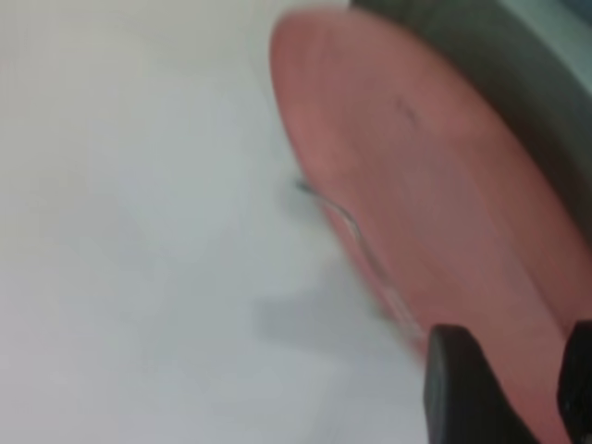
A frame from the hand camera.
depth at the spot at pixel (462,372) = 4.0 inches
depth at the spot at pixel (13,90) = 12.7 inches
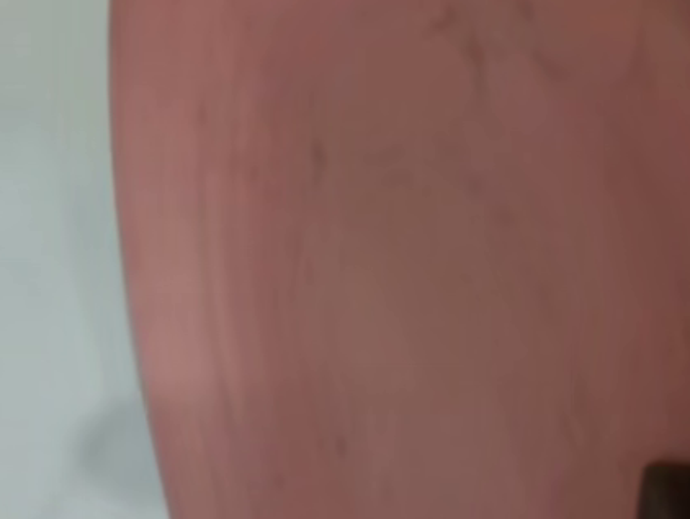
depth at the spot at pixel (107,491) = 13.1 inches
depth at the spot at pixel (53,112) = 13.9 inches
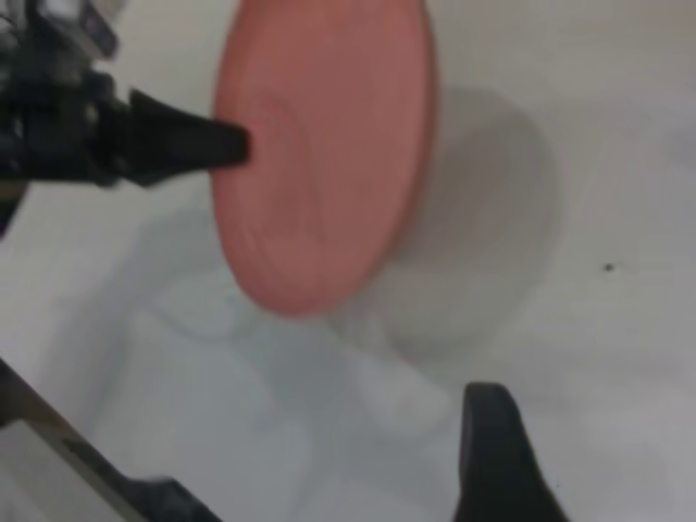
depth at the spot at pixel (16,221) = 34.3 inches
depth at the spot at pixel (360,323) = 18.3 inches
